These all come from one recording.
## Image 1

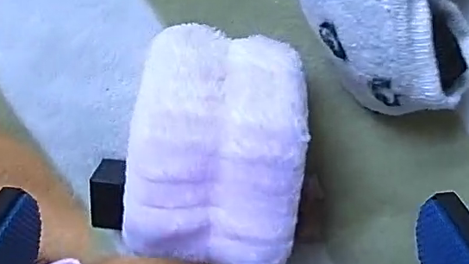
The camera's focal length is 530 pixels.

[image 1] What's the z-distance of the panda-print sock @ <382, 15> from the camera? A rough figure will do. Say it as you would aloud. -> Six inches
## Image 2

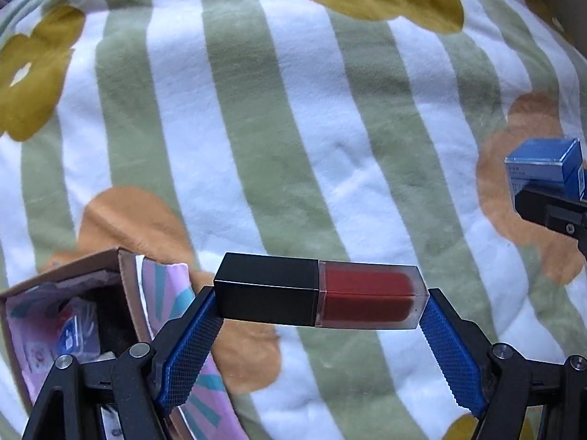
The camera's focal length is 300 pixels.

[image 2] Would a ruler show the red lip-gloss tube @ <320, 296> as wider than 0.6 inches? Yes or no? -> Yes
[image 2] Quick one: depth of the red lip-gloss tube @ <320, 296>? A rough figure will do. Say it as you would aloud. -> Four inches
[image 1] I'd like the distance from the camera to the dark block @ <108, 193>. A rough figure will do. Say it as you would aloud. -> Seven inches
